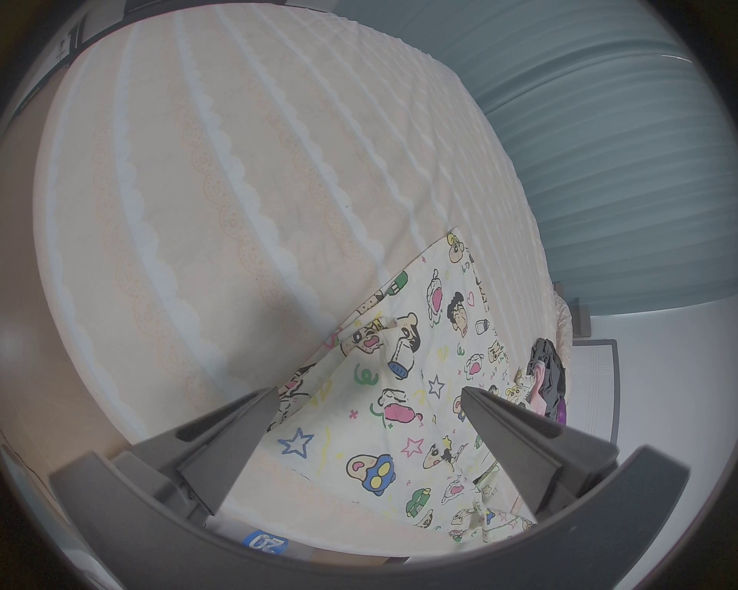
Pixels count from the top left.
measured depth of the point at x=453, y=280 - 249 millimeters
the point at x=215, y=174 depth (from camera) - 109 millimeters
the point at x=468, y=404 camera depth - 81 millimeters
3D distance between the point at x=201, y=200 and the point at x=198, y=225 - 19 millimeters
